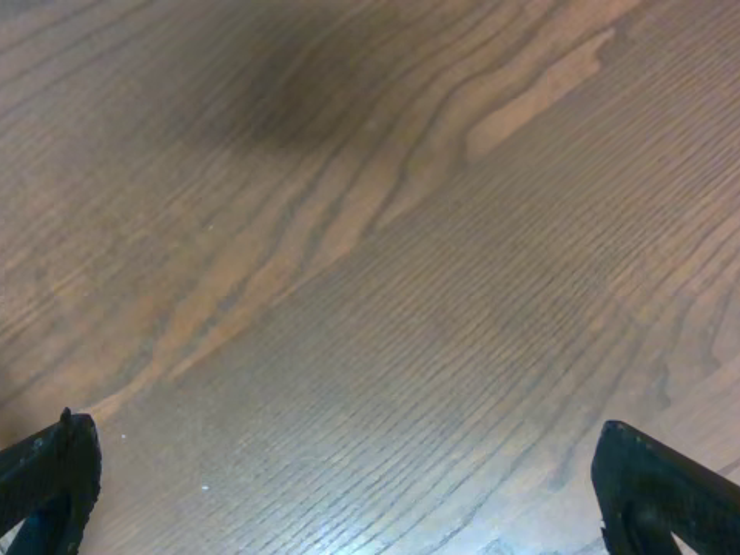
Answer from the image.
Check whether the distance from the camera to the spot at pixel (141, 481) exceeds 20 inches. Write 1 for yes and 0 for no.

0

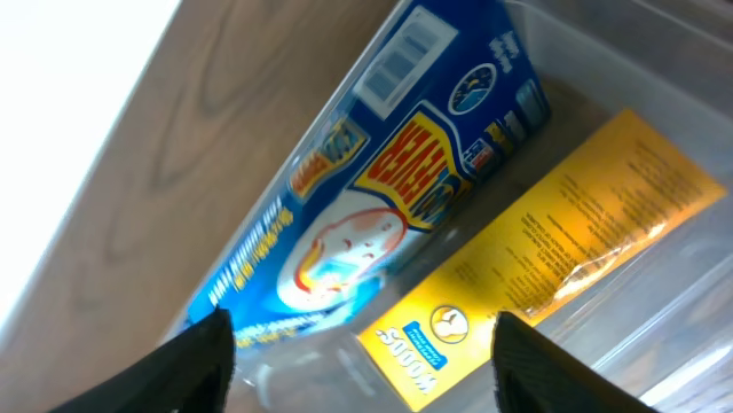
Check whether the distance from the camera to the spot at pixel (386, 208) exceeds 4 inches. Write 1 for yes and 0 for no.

1

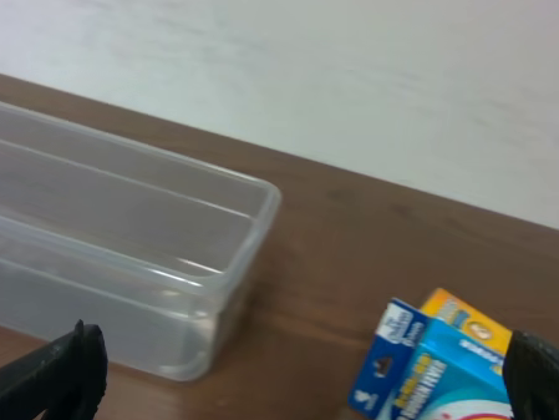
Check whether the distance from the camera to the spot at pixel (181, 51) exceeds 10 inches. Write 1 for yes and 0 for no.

1

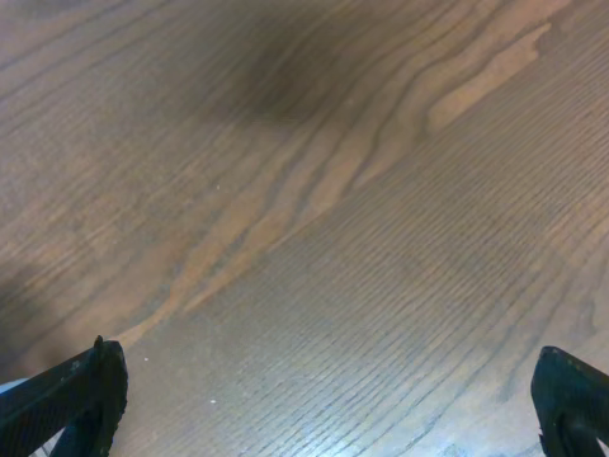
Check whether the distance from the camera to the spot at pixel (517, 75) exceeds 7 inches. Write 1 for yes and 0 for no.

1

